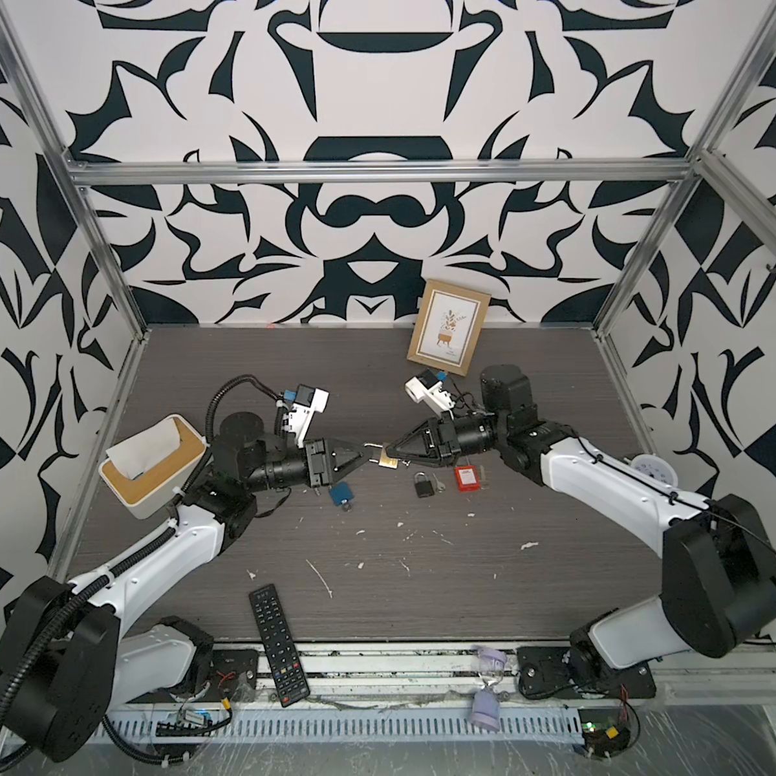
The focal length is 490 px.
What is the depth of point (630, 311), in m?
1.195
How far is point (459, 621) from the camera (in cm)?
81.0
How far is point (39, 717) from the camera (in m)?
0.404
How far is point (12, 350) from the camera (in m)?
0.825
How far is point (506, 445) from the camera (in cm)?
67.0
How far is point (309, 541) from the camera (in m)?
0.892
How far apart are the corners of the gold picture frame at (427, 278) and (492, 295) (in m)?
0.148
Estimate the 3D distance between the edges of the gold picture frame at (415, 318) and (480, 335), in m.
0.151
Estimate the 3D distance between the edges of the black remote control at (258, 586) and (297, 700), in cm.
17.6
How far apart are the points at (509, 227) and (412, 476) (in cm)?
58.2
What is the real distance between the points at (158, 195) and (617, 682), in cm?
116.2
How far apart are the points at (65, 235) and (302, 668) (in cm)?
93.1
